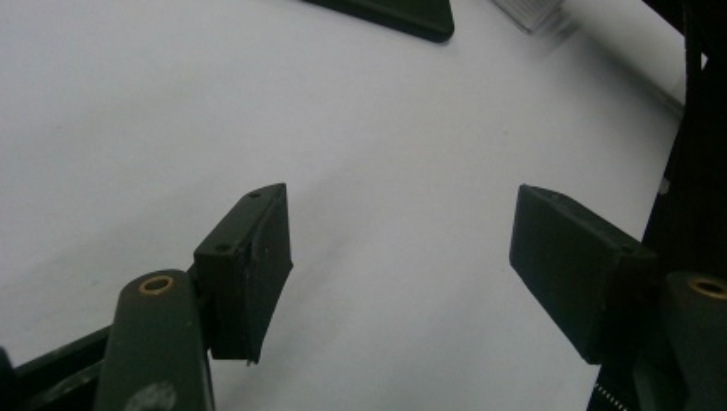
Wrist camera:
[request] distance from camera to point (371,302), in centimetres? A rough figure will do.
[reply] Around 16 centimetres
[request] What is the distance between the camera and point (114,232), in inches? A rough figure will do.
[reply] Around 5 inches
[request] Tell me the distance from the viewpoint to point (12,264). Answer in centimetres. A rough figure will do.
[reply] Around 12 centimetres
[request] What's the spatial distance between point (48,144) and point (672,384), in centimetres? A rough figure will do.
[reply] Around 20 centimetres
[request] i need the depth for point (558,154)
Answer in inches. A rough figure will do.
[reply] Around 10 inches
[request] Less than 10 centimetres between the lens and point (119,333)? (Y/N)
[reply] Y
